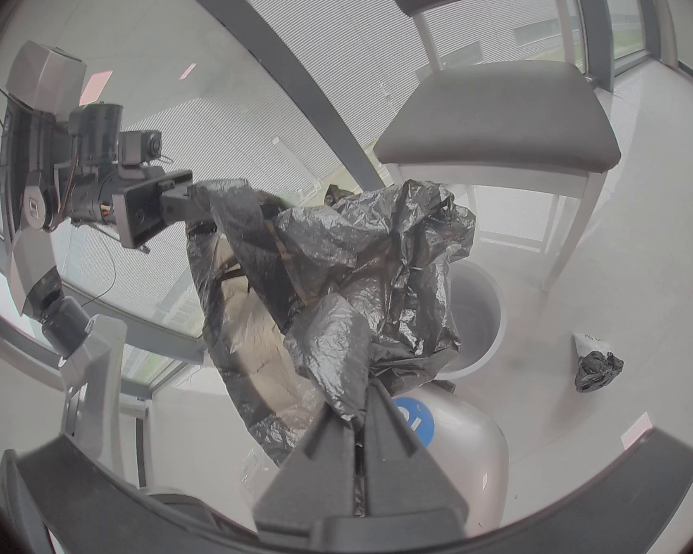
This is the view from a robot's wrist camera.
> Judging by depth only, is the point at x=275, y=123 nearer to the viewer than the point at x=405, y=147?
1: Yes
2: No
2
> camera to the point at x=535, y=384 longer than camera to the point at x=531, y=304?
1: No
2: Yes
1
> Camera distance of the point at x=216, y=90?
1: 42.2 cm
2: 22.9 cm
1
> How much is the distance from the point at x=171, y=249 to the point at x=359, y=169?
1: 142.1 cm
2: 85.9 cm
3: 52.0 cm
2
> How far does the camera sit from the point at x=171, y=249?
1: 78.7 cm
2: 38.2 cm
1
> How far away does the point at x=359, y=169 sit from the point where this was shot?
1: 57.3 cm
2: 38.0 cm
1
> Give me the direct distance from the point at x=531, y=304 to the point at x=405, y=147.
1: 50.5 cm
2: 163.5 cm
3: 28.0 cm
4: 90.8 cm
1
